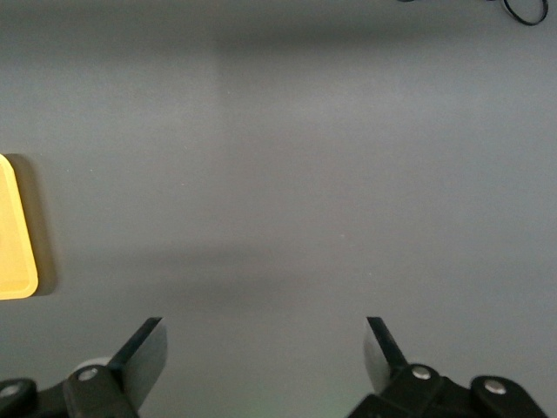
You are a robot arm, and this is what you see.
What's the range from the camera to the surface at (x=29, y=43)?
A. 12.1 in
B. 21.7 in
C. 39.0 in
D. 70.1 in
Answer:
B
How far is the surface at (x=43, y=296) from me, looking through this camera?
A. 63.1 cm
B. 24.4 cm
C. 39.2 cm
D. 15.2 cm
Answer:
A
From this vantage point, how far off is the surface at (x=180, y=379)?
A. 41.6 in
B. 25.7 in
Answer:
B
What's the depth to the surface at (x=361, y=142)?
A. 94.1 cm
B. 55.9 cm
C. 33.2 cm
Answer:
B
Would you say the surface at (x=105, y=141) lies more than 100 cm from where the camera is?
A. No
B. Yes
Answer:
A
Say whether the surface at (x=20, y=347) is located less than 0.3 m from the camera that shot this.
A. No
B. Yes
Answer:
A
